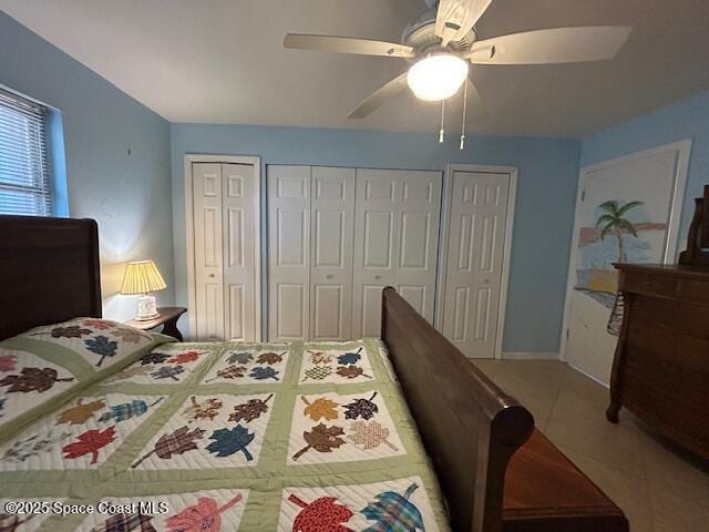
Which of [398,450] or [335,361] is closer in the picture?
[398,450]

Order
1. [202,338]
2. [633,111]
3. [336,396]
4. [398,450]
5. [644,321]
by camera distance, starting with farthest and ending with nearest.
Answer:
1. [202,338]
2. [633,111]
3. [644,321]
4. [336,396]
5. [398,450]

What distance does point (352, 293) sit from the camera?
3.15 m

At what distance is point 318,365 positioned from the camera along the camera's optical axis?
1521mm

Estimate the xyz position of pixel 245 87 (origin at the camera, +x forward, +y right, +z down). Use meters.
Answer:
(2.14, -0.80, -1.32)

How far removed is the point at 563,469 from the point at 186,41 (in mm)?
2742

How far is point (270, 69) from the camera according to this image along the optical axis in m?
1.90

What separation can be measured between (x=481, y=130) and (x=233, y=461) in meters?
3.23

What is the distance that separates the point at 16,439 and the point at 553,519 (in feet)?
5.59

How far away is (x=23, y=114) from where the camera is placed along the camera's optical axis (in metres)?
1.56

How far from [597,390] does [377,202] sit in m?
2.70

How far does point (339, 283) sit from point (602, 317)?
2579 mm

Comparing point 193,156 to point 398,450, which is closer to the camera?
point 398,450

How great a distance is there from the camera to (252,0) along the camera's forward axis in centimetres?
134

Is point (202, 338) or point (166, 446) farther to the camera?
point (202, 338)

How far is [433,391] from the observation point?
1.02 meters

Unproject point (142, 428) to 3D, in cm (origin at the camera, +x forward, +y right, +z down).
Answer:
(100, -73, 56)

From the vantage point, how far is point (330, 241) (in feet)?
10.1

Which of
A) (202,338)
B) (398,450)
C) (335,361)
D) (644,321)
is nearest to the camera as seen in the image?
(398,450)

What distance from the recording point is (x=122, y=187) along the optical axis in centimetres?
225

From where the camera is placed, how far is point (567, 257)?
3148 millimetres

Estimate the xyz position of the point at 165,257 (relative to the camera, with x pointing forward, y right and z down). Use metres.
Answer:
(2.86, -1.86, -0.08)

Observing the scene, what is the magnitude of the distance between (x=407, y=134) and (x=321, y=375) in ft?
8.39
